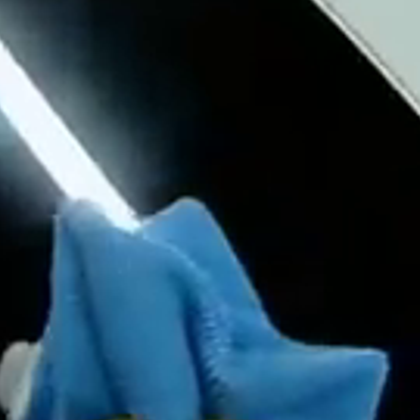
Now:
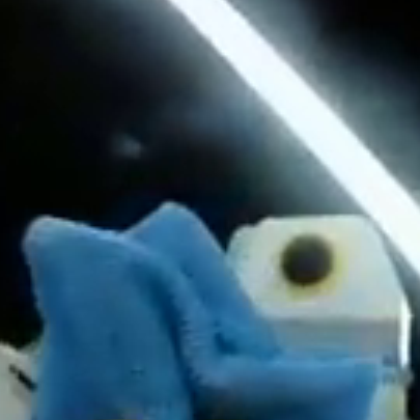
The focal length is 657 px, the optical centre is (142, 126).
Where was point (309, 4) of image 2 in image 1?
[279, 258]
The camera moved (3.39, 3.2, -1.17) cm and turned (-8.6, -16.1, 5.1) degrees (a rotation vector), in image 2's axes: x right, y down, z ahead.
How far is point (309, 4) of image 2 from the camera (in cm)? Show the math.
In image 1: (279, 258)
Lens distortion: too large to triangulate
Depth ≈ 14.4 cm
